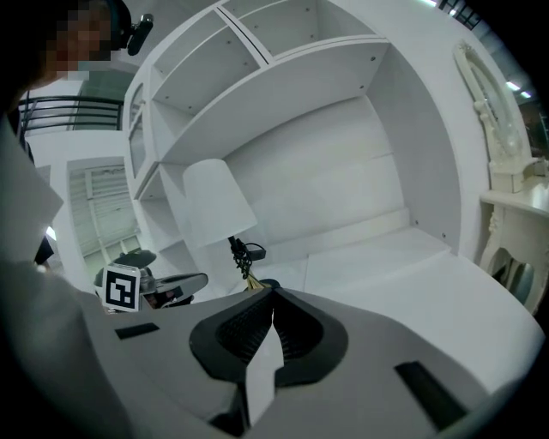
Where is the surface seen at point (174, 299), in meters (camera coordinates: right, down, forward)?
(-0.177, 0.141, 0.174)

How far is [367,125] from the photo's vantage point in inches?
12.67

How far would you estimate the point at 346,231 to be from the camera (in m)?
0.425

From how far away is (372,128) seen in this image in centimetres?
31.8

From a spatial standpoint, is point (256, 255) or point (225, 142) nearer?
point (256, 255)

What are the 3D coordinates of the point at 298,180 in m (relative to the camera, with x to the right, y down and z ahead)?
(0.086, -0.142, 0.445)

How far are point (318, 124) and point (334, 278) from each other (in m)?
0.486

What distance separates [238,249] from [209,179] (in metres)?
0.180

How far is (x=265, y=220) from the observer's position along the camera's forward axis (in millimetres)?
526

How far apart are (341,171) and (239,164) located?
38.9 centimetres

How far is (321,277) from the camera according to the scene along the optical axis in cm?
33.3

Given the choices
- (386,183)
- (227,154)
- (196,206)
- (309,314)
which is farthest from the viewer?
(227,154)

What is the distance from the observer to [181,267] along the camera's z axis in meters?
0.520

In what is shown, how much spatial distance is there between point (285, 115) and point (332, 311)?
1.595ft

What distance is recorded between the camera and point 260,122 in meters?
0.349

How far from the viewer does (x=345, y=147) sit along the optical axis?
0.369 m

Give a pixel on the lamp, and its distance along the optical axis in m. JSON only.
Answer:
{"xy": [219, 201], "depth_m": 0.247}

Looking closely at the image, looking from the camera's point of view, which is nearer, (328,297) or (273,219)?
(328,297)
